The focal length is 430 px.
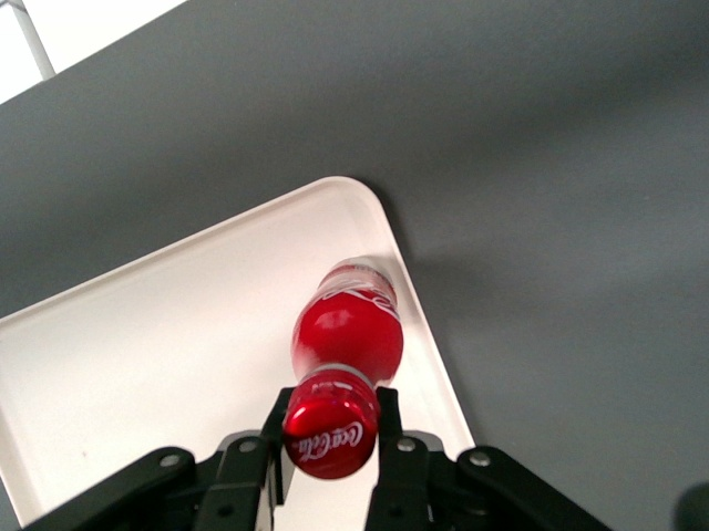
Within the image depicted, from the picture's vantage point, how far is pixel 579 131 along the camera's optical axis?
27.6 centimetres

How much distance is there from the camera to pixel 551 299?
286mm

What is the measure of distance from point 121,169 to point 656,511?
1.474 feet

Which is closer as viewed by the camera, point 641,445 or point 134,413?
point 641,445

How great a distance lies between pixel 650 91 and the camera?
0.269 metres

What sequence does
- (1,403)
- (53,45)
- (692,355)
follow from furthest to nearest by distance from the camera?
(1,403) > (53,45) > (692,355)

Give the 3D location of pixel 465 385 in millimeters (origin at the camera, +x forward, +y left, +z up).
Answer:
(297, -74, -83)

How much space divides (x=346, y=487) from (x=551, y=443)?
149 millimetres

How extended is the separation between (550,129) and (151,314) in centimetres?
31.3

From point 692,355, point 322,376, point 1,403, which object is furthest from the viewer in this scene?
point 1,403

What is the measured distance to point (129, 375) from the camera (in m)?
0.329

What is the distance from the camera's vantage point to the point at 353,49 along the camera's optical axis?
0.953 feet

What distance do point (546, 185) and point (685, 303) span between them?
11.8cm

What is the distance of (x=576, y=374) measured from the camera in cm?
28.7

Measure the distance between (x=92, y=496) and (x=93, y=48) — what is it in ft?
1.109

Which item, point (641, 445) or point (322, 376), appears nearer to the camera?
point (322, 376)

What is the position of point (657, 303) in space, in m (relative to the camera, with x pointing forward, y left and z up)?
(0.278, -0.196, -0.025)

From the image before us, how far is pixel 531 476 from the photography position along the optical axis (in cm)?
9.5

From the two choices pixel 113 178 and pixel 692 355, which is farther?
pixel 113 178

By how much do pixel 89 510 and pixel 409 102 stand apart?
274 mm

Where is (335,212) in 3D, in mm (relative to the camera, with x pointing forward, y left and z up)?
(300, 17, 37)

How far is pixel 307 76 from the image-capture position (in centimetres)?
29.6

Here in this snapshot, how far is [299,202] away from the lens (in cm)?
30.3
